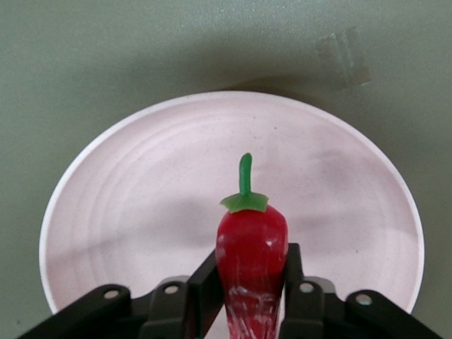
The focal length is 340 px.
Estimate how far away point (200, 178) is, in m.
0.179
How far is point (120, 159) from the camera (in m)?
0.169
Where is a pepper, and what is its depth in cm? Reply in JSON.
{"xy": [251, 248], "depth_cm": 13.2}
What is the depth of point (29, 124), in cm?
17.5
